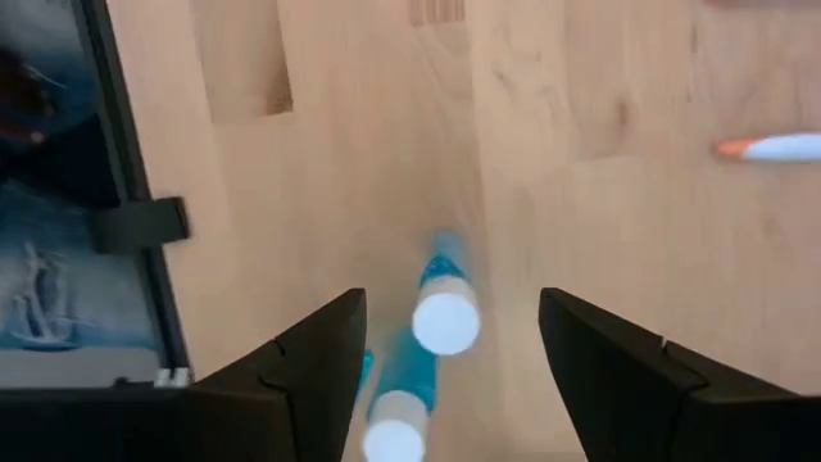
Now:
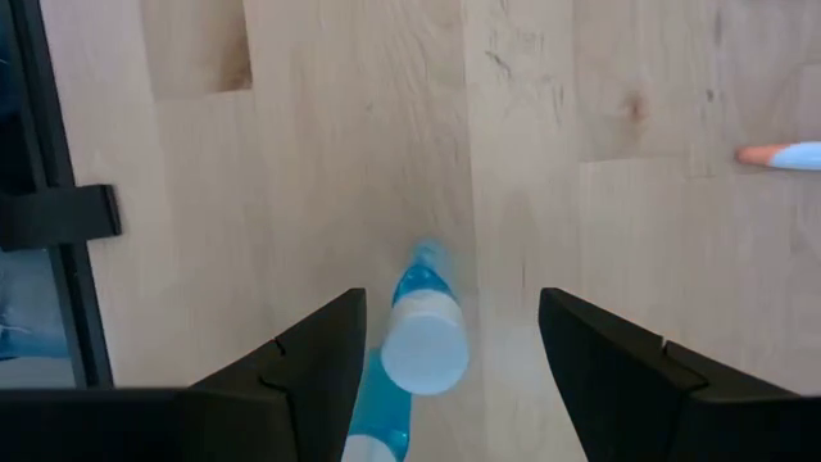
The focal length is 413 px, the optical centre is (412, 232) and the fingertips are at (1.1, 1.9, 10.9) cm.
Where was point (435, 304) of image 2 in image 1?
[453, 287]
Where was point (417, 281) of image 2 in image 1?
[438, 269]
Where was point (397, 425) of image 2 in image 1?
[425, 381]
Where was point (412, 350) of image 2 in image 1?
[436, 324]
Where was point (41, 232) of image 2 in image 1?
[123, 240]
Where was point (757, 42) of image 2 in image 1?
[729, 49]
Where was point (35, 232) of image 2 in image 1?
[118, 240]
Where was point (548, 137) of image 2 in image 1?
[546, 141]
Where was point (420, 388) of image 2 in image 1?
[444, 351]
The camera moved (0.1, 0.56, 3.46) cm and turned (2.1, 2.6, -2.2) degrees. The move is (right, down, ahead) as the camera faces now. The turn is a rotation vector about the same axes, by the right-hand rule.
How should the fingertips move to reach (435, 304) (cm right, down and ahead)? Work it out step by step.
In image 1: (453, 287)
Lens distortion: small
Without the rotation = (453, 287) rotated by (-2.1, -2.6, 2.2) degrees = (432, 303)
Parallax in x = 432 - 435 = -3 px, too small to triangulate
Estimated depth ≈ 11.7 cm
Right of the camera = (x - centre x) · depth / focal length = (435 - 412) · 11.7 / 413 = 0.7 cm
Down from the camera = (y - centre y) · depth / focal length = (304 - 232) · 11.7 / 413 = 2.0 cm
From the fingertips = (right, down, depth) - fingertips = (0.7, 2.0, 11.7) - (1.1, 1.9, 10.9) = (-0.4, 0.1, 0.8) cm
Between the fingers? maybe
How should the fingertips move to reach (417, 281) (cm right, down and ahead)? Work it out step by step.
In image 1: (438, 269)
Lens distortion: small
Without the rotation = (438, 269) rotated by (-2.1, -2.6, 2.2) degrees = (418, 285)
Parallax in y = 285 - 281 = 4 px, too small to triangulate
Estimated depth ≈ 13.6 cm
Right of the camera = (x - centre x) · depth / focal length = (417 - 412) · 13.6 / 413 = 0.2 cm
Down from the camera = (y - centre y) · depth / focal length = (281 - 232) · 13.6 / 413 = 1.6 cm
From the fingertips = (right, down, depth) - fingertips = (0.2, 1.6, 13.6) - (1.1, 1.9, 10.9) = (-0.9, -0.3, 2.7) cm
Between the fingers? no
